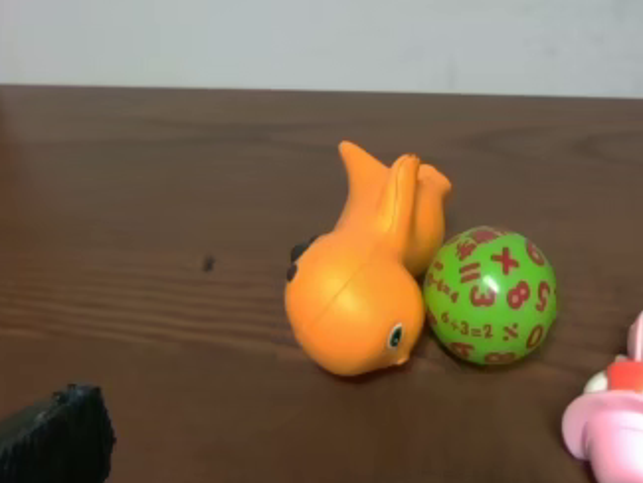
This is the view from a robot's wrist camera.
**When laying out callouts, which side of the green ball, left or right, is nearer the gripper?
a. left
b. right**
a. left

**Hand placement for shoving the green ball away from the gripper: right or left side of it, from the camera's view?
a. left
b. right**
a. left

